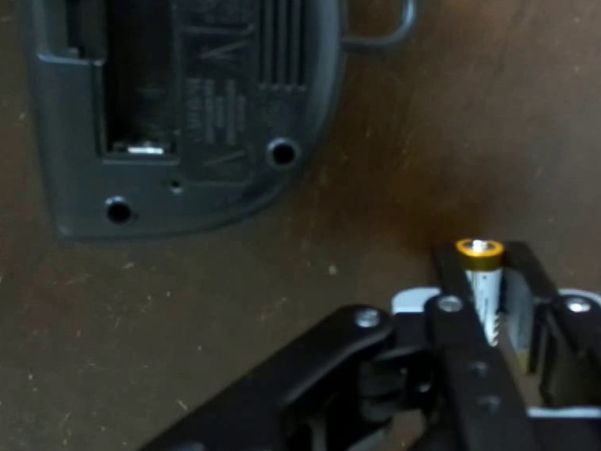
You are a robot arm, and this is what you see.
(1) Is distance camera to the point at [16, 170] smaller than 10 cm? Return a boolean.
Solution: False
(2) Tell me how far into the scene the black alarm clock at [218, 110] sits, measured from the camera.
Solution: The camera is 13.3 cm from the black alarm clock at [218, 110].
(3) what's the gap in depth from the point at [354, 132] to the point at [130, 437]
Solution: Roughly 3.7 cm.
(4) depth of the point at [111, 319]
Solution: It's about 19.7 cm away.
(5) Who's closer to the camera, the point at [187, 97] or the point at [37, 308]?
Solution: The point at [187, 97] is closer.
(6) If I drew a straight line from the black alarm clock at [218, 110] to the point at [37, 308], how long would it be?
Solution: Roughly 10.4 cm.
(7) Q: distance between the point at [111, 319] and the point at [304, 287]?
Solution: roughly 6.3 cm
